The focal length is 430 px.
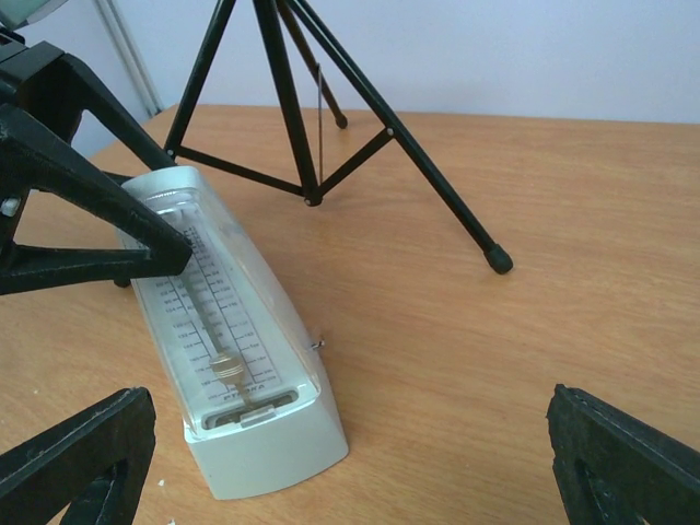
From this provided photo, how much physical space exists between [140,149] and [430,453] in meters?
0.249

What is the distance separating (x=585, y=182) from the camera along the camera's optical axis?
468 mm

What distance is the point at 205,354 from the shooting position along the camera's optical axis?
225mm

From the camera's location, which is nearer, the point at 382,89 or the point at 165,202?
the point at 165,202

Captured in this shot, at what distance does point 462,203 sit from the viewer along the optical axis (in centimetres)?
36.8

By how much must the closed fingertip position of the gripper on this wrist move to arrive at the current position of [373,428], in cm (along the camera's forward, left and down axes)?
(20.3, -1.8, 8.4)

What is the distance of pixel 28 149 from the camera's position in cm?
12.7

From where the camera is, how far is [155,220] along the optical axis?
0.543 ft

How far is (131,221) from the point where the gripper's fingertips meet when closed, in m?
0.113

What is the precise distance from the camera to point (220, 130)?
73.3cm

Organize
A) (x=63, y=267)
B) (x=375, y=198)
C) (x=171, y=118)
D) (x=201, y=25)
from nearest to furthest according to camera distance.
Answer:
1. (x=63, y=267)
2. (x=375, y=198)
3. (x=201, y=25)
4. (x=171, y=118)

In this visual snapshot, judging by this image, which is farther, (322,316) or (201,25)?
(201,25)

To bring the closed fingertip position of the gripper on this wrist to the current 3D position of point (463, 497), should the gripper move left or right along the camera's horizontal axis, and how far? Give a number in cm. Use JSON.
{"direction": "right", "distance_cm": 6.9}

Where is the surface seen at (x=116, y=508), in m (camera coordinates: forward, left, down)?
(0.081, 0.044, 0.047)

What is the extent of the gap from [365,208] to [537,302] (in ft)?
0.709

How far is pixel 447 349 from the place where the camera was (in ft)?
1.105

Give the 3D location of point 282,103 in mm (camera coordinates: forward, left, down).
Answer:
(414, 62, -150)

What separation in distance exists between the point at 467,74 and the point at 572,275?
35.4 centimetres

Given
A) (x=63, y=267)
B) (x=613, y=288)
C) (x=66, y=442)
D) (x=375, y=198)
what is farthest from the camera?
(x=375, y=198)

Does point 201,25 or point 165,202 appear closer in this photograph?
point 165,202

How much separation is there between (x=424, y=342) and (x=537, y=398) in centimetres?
9.0

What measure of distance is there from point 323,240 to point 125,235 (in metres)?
0.298

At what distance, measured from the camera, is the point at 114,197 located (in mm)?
150

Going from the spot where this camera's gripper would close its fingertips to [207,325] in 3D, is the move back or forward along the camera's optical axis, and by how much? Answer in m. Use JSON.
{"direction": "forward", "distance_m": 0.121}

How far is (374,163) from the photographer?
0.568 metres

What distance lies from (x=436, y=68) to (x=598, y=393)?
1.594ft

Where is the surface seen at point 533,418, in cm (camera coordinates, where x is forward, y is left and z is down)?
(28.6, -12.4, 10.6)
